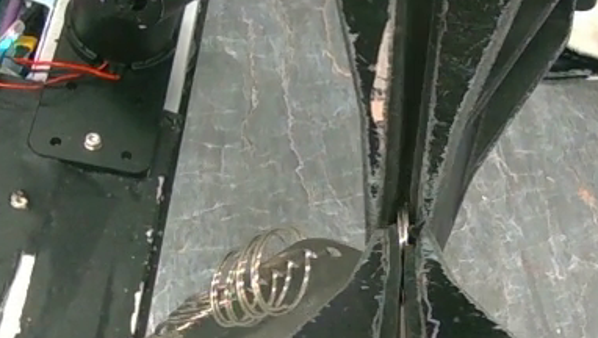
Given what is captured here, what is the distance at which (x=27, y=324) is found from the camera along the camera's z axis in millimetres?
389

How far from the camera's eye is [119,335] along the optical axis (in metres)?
0.401

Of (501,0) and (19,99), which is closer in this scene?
(501,0)

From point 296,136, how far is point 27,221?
0.177 meters

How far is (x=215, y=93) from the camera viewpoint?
0.484 metres

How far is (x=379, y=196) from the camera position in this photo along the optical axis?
0.151 metres

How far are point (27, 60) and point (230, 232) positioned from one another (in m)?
0.162

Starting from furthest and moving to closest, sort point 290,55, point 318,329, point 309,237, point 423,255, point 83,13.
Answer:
point 290,55, point 309,237, point 83,13, point 423,255, point 318,329

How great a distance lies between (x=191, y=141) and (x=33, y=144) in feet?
0.304

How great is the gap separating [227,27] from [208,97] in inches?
2.48

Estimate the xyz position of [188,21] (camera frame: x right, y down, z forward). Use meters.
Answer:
(-0.076, -0.105, 0.497)

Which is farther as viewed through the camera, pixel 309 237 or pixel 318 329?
pixel 309 237

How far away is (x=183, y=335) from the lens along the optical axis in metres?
0.401

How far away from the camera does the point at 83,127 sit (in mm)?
437

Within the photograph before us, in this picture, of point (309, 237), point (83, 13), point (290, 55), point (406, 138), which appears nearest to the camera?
point (406, 138)

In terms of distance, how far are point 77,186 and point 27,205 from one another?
0.029m

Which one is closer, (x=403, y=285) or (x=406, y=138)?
(x=403, y=285)

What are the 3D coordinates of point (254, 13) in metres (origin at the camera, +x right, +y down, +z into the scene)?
(-0.032, -0.118, 0.522)

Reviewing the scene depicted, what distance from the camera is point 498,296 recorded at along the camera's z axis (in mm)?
482

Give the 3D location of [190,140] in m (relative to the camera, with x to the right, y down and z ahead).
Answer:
(-0.069, -0.019, 0.464)

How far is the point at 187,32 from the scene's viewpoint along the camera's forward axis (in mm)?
495

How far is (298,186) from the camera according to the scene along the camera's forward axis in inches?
18.58
